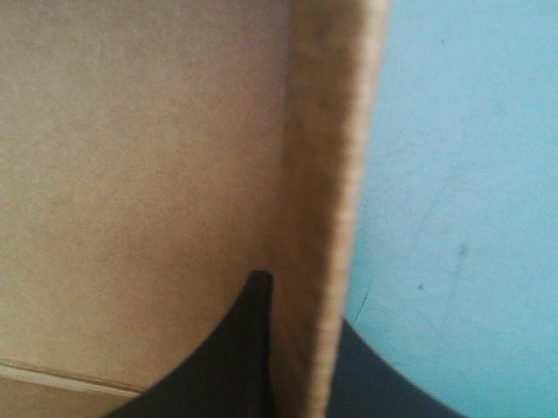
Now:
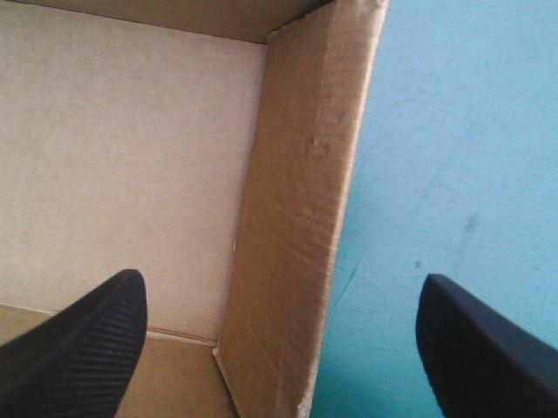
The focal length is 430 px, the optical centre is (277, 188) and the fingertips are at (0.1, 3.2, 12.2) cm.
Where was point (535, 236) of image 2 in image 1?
[520, 258]
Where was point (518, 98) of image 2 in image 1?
[490, 145]
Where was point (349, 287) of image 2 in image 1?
[363, 310]
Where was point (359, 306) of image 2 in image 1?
[373, 326]
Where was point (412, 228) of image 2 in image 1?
[413, 256]
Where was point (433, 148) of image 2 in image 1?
[424, 188]
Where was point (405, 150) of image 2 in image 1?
[401, 191]
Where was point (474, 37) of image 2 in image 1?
[449, 98]
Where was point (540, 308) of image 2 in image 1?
[534, 321]
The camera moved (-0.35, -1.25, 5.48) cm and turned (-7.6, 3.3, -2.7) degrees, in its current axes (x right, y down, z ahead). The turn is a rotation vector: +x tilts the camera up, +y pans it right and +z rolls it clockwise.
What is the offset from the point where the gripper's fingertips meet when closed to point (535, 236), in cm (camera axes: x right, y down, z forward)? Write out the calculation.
Same point in image 1: (520, 258)
Lens distortion: small
Corrected for the turn = (520, 258) rotated by (7.6, -3.3, 2.7) degrees = (483, 209)
Disparity in x = 483 - 535 = -52 px
Pixels from centre = 483 - 277 = 206 px
Depth = (focal length × move right - pixels from centre × move ahead) / disparity = (430 × (-0.35) - 206 × 5.48) / (-52) = (-150.5 - 1128.88) / (-52) = -1279.38 / (-52) = 24.6 cm
Right of the camera ≈ 14.6 cm
Down from the camera ≈ 2.7 cm
From the fingertips = (right, down, depth) - fingertips = (14.6, 2.7, 24.6) - (0.1, 3.2, 12.2) = (14.5, -0.5, 12.4) cm
Is that point where the fingertips would close? no
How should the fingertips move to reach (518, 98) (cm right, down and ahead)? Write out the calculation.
Same point in image 1: (490, 145)
Lens distortion: small
Corrected for the turn = (490, 145) rotated by (7.6, -3.3, 2.7) degrees = (467, 98)
Disparity in x = 467 - 518 = -51 px
Pixels from centre = 467 - 277 = 190 px
Depth = (focal length × move right - pixels from centre × move ahead) / disparity = (430 × (-0.35) - 190 × 5.48) / (-51) = (-150.5 - 1041.2) / (-51) = -1191.7 / (-51) = 23.4 cm
Right of the camera ≈ 13.0 cm
Down from the camera ≈ -4.8 cm
From the fingertips = (right, down, depth) - fingertips = (13.0, -4.8, 23.4) - (0.1, 3.2, 12.2) = (12.9, -8.0, 11.2) cm
Is that point where the fingertips would close? no
